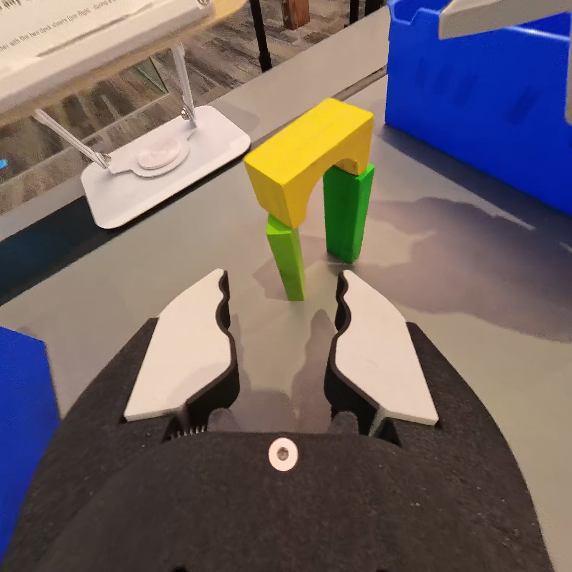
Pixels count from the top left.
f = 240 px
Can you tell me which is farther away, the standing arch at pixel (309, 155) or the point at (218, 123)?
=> The point at (218, 123)
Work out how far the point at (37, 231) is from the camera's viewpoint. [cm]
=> 32 cm
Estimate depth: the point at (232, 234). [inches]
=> 10 in
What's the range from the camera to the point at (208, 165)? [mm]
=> 313 mm
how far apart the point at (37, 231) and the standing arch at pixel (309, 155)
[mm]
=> 399 mm
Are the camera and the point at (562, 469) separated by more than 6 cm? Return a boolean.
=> True
